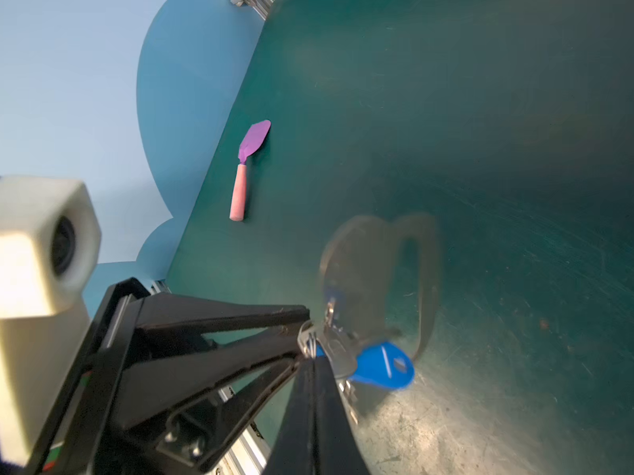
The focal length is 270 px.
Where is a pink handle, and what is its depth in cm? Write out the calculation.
Pixel: (238, 196)
Endpoints: (236, 220), (242, 164)
Size in the image = √((242 - 236)² + (220 - 164)²) = 56 px
Physical size ≈ 10.4 cm
Distance from the camera = focal length × physical size / size in the image = 270 × 10.4 / 56 = 50.1 cm
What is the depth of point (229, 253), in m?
0.52
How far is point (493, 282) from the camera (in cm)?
24.6
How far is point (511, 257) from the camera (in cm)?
24.2
